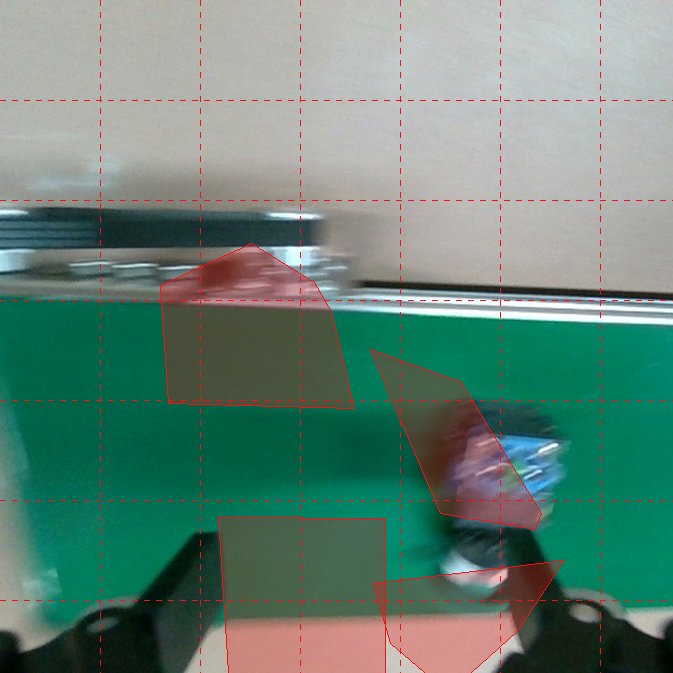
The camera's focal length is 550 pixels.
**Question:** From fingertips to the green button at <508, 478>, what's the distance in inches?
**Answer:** 3in

